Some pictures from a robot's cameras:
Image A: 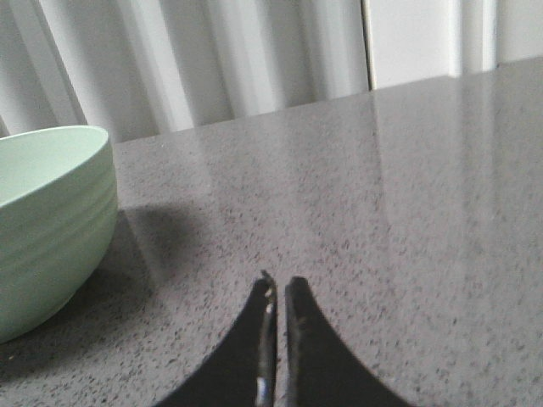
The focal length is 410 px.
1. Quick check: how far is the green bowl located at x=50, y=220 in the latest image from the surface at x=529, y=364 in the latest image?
The direct distance between the green bowl located at x=50, y=220 in the latest image and the surface at x=529, y=364 in the latest image works out to 23.2 cm.
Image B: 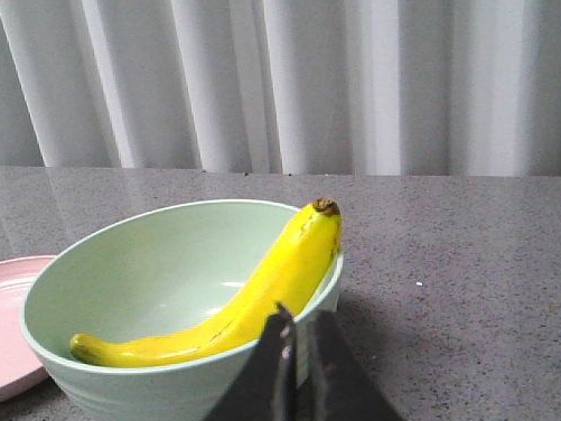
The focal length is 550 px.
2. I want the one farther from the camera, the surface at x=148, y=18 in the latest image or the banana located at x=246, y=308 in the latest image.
Of the surface at x=148, y=18 in the latest image and the banana located at x=246, y=308 in the latest image, the one sitting further away is the surface at x=148, y=18 in the latest image.
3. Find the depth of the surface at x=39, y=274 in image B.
The depth of the surface at x=39, y=274 in image B is 36.1 cm.
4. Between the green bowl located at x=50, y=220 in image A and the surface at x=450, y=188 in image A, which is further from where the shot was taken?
Checking the surface at x=450, y=188 in image A against the green bowl located at x=50, y=220 in image A, the farther from the camera turns out to be the surface at x=450, y=188 in image A.
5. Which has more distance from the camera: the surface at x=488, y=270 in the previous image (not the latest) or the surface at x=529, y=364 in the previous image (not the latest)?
Between the surface at x=529, y=364 in the previous image (not the latest) and the surface at x=488, y=270 in the previous image (not the latest), the greater distance from the camera belongs to the surface at x=488, y=270 in the previous image (not the latest).
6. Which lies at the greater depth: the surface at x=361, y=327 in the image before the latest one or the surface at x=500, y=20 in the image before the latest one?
Looking at the surface at x=361, y=327 in the image before the latest one and the surface at x=500, y=20 in the image before the latest one, the one further back is the surface at x=500, y=20 in the image before the latest one.
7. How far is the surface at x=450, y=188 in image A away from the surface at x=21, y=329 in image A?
The real-world distance between the surface at x=450, y=188 in image A and the surface at x=21, y=329 in image A is approximately 30.1 cm.
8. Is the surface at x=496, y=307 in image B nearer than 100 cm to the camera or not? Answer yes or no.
Yes.
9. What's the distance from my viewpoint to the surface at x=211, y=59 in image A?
Seen from the camera, the surface at x=211, y=59 in image A lies at a depth of 64.3 cm.
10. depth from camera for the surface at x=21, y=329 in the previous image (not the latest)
The picture puts the surface at x=21, y=329 in the previous image (not the latest) at a depth of 24.0 cm.
